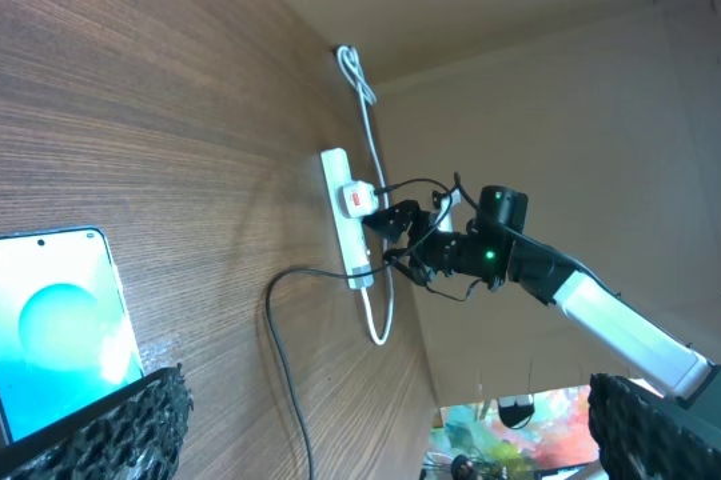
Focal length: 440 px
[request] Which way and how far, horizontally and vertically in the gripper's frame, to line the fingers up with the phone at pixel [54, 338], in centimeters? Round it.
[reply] 16 to the left; 6 down
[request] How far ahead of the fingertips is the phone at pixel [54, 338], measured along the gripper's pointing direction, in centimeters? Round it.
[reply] 9
